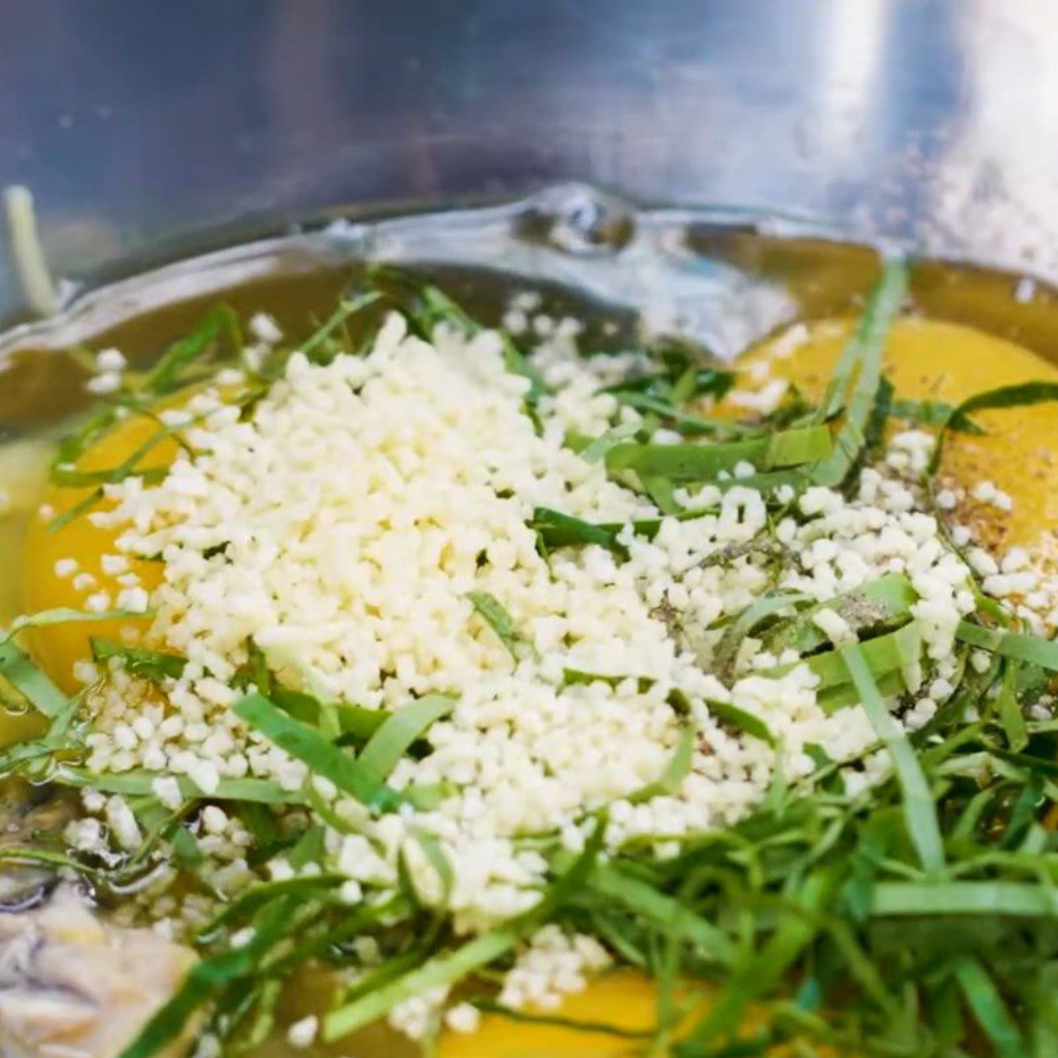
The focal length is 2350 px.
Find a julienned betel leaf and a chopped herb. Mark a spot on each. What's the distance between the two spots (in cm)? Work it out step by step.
Julienned betel leaf: at (858, 376), depth ≈ 25.6 cm
Chopped herb: at (722, 455), depth ≈ 24.4 cm
Gap in the image plane ≈ 1.8 cm
Depth gap = 25.6 − 24.4 = 1.2 cm
Straight-line distance = √(gap in the image plane² + depth gap²) = √(1.8² + 1.2²) = 2.2 cm
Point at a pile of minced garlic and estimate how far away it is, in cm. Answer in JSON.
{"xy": [401, 624], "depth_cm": 22.0}
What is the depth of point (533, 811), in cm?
20.6
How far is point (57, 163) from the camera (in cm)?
28.3
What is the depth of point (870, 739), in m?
0.214
